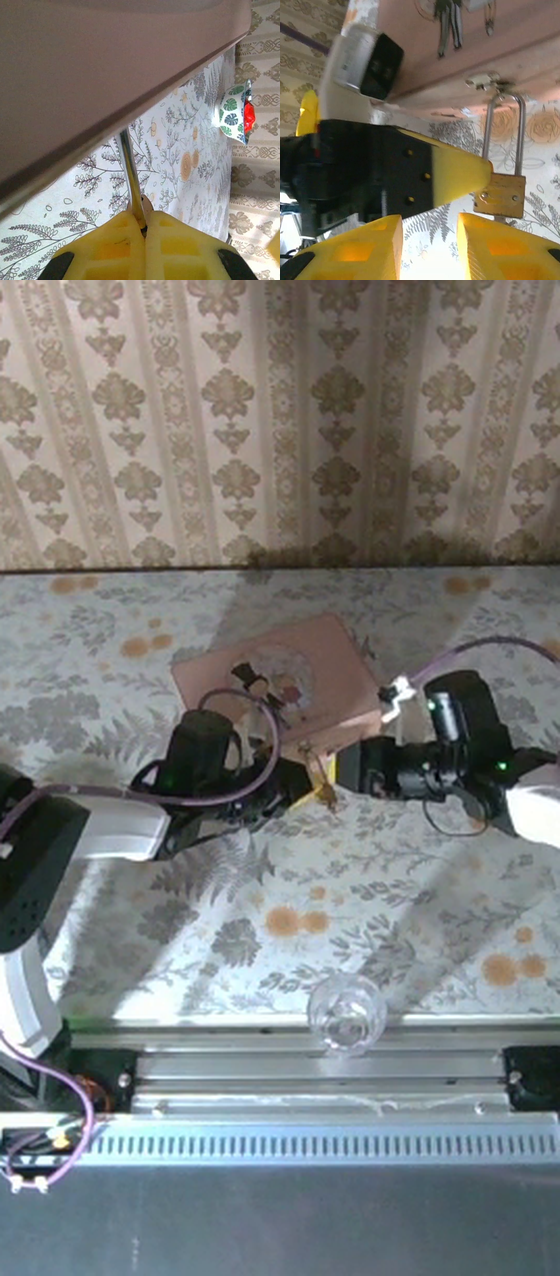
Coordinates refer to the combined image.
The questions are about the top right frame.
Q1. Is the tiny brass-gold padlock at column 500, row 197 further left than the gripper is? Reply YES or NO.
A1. NO.

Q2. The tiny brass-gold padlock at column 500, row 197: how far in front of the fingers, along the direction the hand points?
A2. Roughly 4.1 cm.

